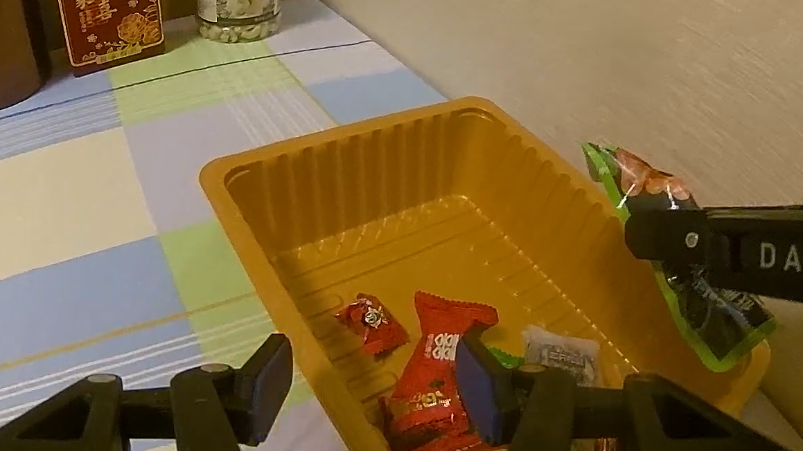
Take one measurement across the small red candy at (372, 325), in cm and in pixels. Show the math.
Physical size ~ 3.5 cm
Edge pixels: (352, 302), (394, 351)
Apparent size = sqrt((394 - 352)**2 + (351 - 302)**2) = 65 px
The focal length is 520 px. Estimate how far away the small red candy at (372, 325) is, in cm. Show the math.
Distance = focal length * physical size / apparent size = 520 * 3.5 / 65 = 28.0 cm
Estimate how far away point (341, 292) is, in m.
0.305
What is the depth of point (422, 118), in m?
0.336
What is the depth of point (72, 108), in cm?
42.5
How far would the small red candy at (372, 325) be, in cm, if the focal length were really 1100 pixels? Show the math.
Distance = focal length * physical size / apparent size = 1100 * 3.5 / 65 = 59.2 cm
